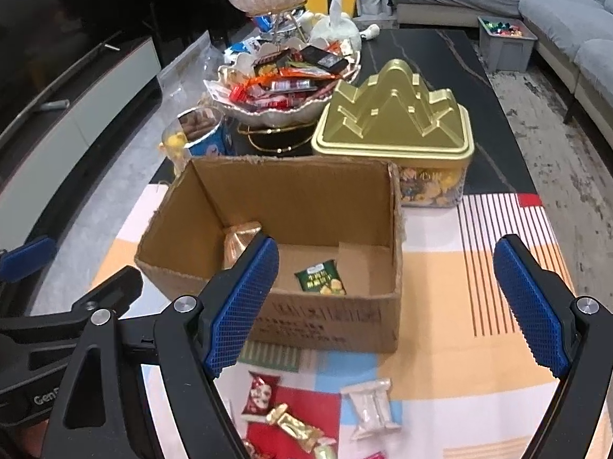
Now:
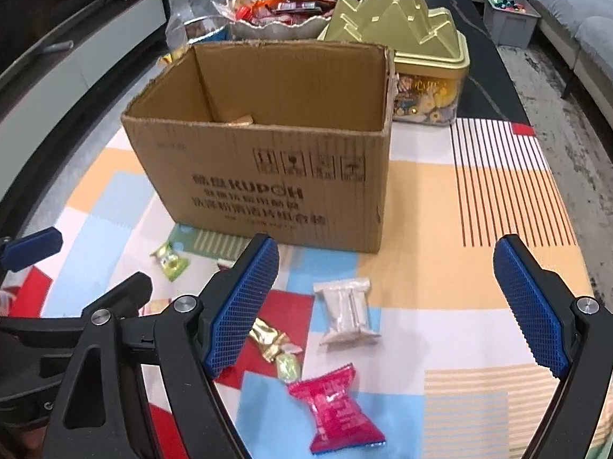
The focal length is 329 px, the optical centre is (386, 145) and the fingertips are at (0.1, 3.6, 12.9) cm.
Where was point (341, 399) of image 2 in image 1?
out of view
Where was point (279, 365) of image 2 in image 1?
[317, 455]
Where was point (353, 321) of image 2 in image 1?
[378, 419]
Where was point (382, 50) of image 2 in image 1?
[385, 166]
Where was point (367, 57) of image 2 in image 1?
[371, 176]
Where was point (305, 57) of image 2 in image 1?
[307, 173]
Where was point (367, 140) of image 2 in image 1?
[381, 301]
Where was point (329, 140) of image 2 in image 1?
[345, 302]
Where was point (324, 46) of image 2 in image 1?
[326, 162]
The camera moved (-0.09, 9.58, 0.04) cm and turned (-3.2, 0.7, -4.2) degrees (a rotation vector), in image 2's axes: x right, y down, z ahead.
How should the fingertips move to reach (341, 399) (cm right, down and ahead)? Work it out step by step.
In image 1: out of view, so can't triangulate
Depth by eye ≈ 18.2 cm
Right of the camera ≈ -3.2 cm
Down from the camera ≈ 18.1 cm
From the fingertips = (right, down, depth) - fingertips = (-3.2, 18.1, 18.2) - (0.1, 3.6, 12.9) = (-3.3, 14.5, 5.3) cm
Is that point where the fingertips would close? no
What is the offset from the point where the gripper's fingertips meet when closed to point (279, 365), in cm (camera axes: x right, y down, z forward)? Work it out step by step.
In image 1: (317, 455)
Lens distortion: too large to triangulate
Depth by eye ≈ 21.2 cm
Right of the camera ≈ -8.6 cm
Down from the camera ≈ 17.8 cm
From the fingertips = (right, down, depth) - fingertips = (-8.6, 17.8, 21.2) - (0.1, 3.6, 12.9) = (-8.7, 14.2, 8.3) cm
Is that point where the fingertips would close? no
